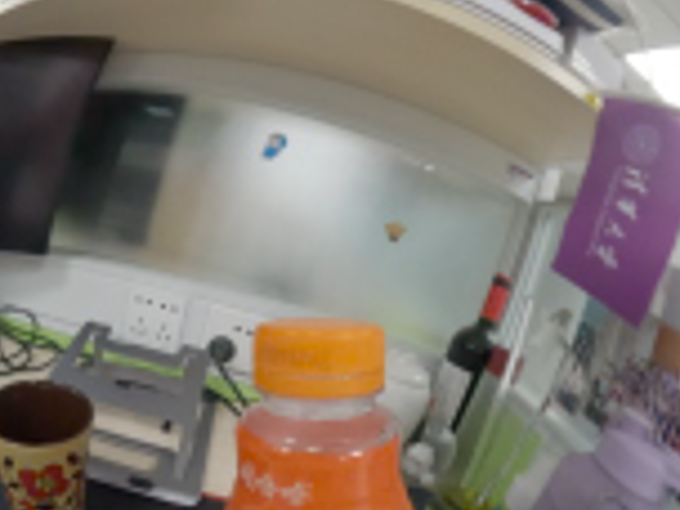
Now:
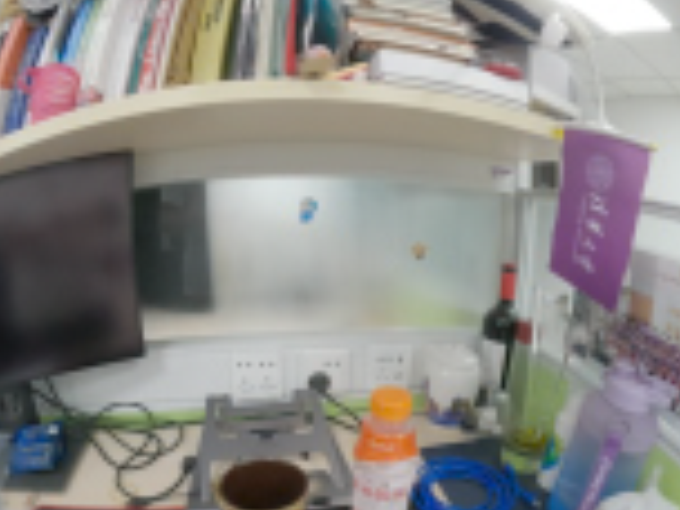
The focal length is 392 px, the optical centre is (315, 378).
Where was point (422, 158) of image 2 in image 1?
[429, 126]
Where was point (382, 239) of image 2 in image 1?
[353, 203]
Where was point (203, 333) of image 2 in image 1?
[117, 254]
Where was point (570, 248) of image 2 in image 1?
[588, 235]
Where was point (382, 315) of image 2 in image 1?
[326, 295]
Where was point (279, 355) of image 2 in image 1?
[185, 301]
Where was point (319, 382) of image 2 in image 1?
[223, 350]
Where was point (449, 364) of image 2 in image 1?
[389, 373]
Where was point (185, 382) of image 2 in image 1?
[80, 303]
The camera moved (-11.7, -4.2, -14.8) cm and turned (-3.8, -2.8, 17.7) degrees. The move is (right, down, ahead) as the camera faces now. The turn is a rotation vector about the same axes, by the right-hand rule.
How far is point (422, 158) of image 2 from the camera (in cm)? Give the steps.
In image 1: (429, 126)
Lens distortion: too large to triangulate
Depth ~ 55.2 cm
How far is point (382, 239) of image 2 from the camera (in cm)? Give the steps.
In image 1: (353, 203)
Lens distortion: too large to triangulate
Depth ~ 61.9 cm
